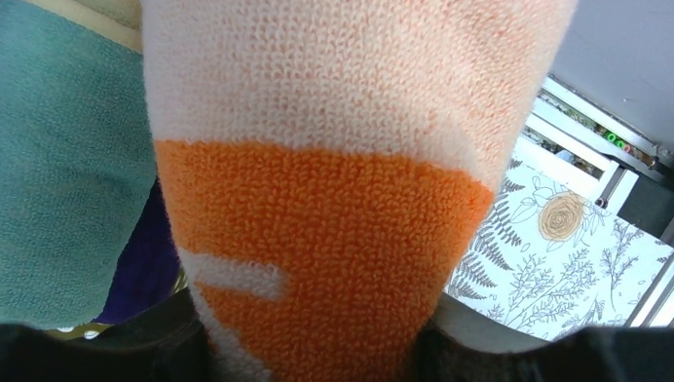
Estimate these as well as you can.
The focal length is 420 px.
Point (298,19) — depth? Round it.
0.07 metres.
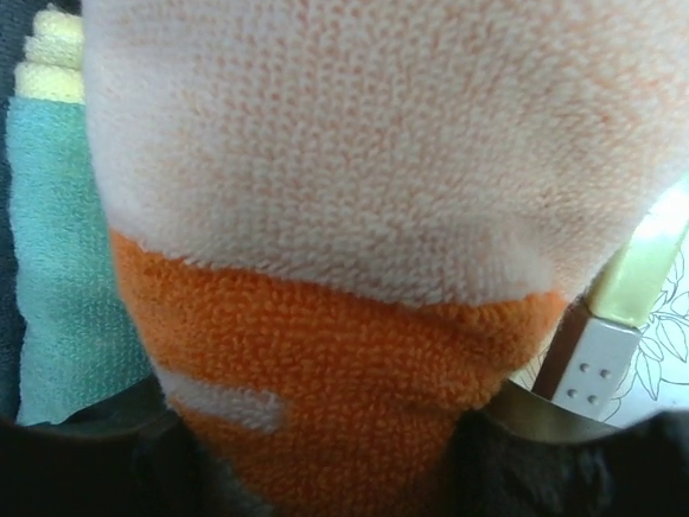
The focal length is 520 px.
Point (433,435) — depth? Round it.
0.08 metres.
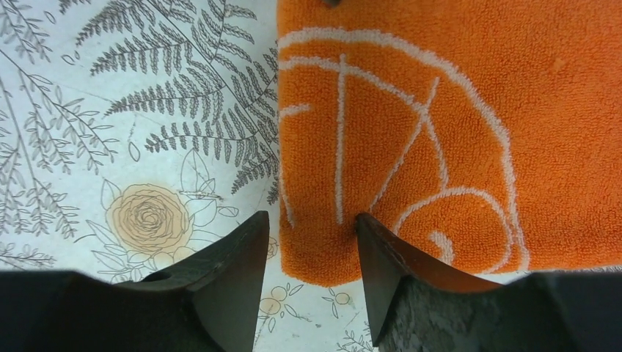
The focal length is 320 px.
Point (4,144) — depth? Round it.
0.15 metres.
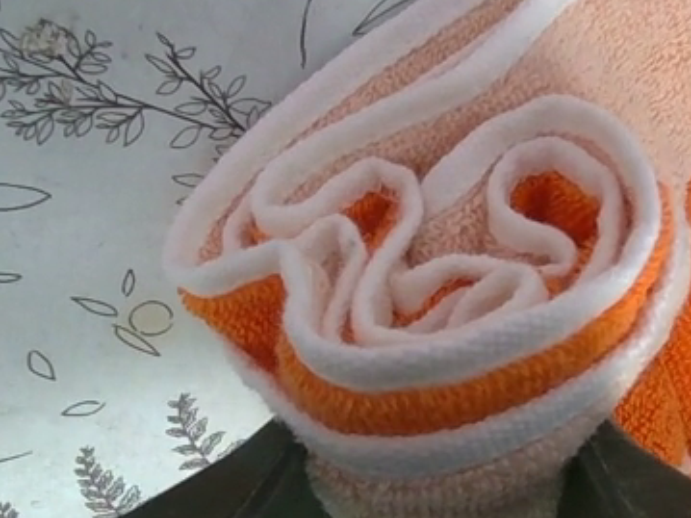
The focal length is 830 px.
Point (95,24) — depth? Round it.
0.12 metres.
